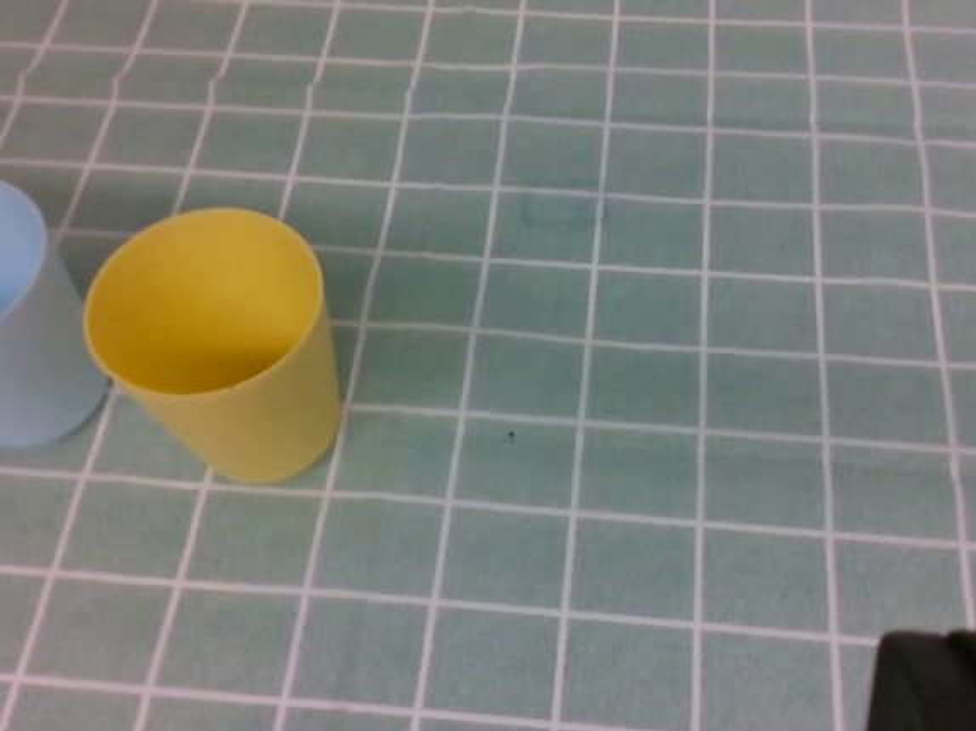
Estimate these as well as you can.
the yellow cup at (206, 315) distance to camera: 39.3 cm
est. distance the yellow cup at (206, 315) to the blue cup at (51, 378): 6.0 cm
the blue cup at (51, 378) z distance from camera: 38.6 cm
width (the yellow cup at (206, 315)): 10.0 cm
